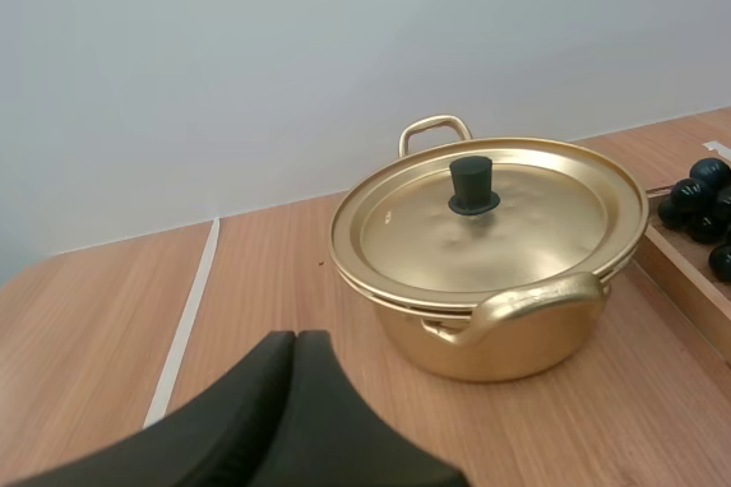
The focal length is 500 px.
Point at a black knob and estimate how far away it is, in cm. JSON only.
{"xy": [472, 198], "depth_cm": 26.8}
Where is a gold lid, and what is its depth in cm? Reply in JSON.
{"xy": [569, 214], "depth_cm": 25.9}
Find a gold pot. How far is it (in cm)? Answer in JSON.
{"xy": [484, 261], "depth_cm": 24.2}
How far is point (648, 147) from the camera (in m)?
0.45
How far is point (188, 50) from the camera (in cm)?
41.8
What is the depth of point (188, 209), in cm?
50.4
